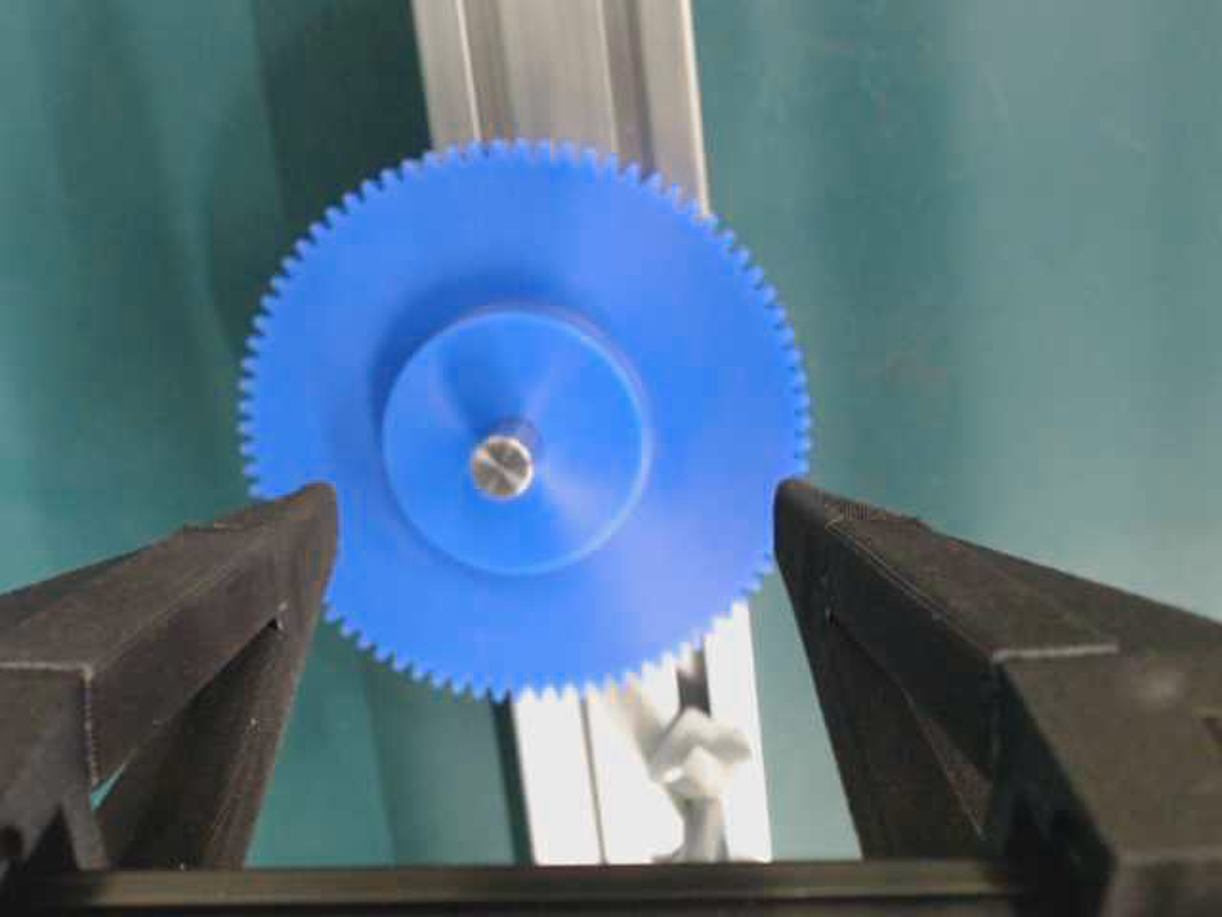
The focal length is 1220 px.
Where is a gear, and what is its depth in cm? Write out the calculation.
Location: (631, 325)
Edge pixels: (380, 177), (674, 651)
Span in the image = √((674 − 380)² + (651 − 177)²) = 558 px
Real span ≈ 11.9 cm
Distance = focal length × real span ÷ span in the image = 1220 × 11.9 ÷ 558 = 26.0 cm
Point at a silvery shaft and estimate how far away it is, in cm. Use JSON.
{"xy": [501, 465], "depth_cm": 23.2}
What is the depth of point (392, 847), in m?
0.345
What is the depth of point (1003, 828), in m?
0.093
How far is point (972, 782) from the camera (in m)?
0.125
